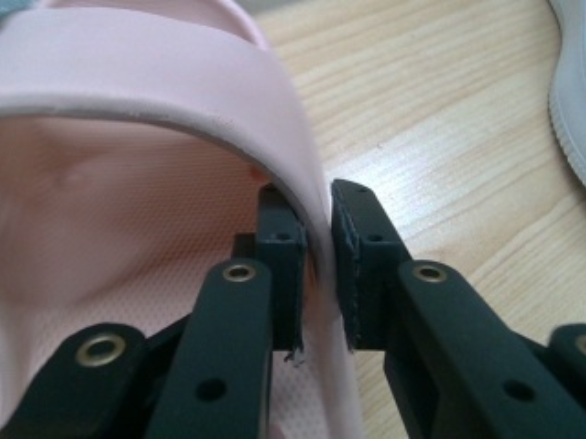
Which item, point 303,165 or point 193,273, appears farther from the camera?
point 193,273

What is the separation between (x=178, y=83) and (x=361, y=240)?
4.9 cm

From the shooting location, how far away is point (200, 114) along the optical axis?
7.8 cm

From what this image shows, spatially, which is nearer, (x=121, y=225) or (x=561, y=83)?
(x=121, y=225)

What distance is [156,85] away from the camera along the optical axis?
79 mm

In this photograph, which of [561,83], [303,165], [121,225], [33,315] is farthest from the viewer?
[561,83]

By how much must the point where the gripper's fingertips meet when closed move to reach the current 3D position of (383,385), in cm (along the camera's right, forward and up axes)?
(2.6, 1.9, -5.7)

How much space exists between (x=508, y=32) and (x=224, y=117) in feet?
0.74

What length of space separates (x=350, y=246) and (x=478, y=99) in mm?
159

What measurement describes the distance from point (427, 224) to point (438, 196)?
0.01 meters

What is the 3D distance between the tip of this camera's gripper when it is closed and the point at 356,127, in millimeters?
89

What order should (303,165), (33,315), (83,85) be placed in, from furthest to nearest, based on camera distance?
(33,315)
(303,165)
(83,85)

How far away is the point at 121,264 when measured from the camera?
0.13 meters

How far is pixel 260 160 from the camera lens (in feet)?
0.28

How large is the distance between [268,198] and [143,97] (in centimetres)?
3.6

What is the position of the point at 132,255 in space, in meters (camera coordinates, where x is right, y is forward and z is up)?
(-0.055, 0.136, -0.012)

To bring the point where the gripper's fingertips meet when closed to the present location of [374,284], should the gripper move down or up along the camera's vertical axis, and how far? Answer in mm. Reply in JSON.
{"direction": "down", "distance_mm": 17}

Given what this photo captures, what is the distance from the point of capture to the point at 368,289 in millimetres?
80

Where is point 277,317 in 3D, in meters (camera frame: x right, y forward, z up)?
(-0.003, 0.080, -0.020)

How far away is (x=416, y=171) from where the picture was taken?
0.575 feet

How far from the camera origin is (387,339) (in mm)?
80

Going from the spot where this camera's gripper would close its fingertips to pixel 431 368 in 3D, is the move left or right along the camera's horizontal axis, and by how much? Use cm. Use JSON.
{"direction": "right", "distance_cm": 1.7}

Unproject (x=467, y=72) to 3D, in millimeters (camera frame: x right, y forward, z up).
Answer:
(93, 211, 78)

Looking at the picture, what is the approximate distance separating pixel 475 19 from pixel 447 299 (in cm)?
23.0

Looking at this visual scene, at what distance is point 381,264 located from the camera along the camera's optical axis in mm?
79

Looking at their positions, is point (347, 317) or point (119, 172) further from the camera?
point (119, 172)

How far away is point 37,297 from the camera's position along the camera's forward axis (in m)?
0.12
